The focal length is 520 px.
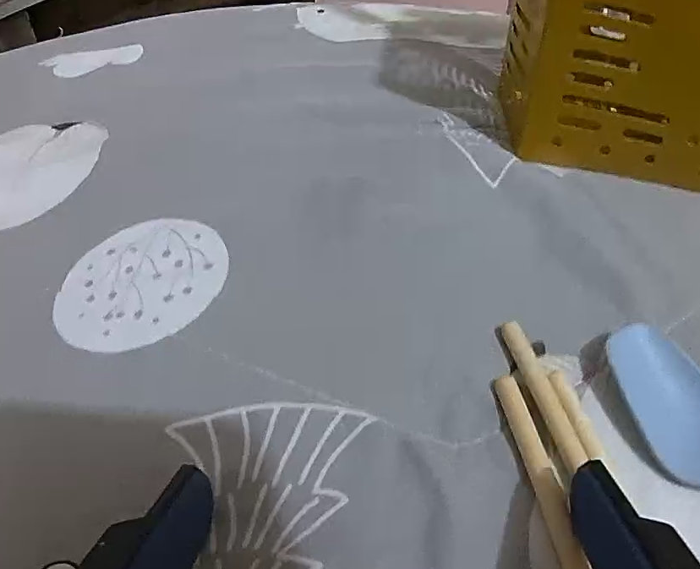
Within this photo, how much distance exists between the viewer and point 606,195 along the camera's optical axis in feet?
0.64

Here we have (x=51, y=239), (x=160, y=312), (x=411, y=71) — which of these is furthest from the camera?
(x=411, y=71)

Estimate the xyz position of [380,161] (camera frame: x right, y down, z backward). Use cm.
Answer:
(1.2, -4.9, -20.5)

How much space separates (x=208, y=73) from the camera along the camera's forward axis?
26.8 centimetres

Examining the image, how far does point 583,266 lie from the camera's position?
16.8 cm

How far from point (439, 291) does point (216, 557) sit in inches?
3.94

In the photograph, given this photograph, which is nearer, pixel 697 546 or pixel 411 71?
pixel 697 546

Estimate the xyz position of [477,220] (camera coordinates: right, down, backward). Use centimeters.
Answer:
(4.5, -2.3, -18.2)

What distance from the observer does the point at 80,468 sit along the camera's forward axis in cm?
11.9

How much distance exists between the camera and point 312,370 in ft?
0.46

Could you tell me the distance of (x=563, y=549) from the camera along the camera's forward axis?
4.07 inches

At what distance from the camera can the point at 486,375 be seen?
0.456 ft

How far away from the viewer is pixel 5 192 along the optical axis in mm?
203

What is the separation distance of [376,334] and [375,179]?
0.07m

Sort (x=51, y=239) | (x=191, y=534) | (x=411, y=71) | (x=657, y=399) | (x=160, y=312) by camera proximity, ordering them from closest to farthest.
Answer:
(x=191, y=534) < (x=657, y=399) < (x=160, y=312) < (x=51, y=239) < (x=411, y=71)

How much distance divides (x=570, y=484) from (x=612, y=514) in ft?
0.07

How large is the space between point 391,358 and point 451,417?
0.02m

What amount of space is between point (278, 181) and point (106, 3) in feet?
2.70

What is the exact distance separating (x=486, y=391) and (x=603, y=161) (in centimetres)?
13.2

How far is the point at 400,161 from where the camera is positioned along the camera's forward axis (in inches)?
8.08

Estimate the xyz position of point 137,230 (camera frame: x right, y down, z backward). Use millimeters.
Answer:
(-78, -21, -180)

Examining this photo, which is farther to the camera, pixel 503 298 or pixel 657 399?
pixel 503 298

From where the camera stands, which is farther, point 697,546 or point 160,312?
point 160,312
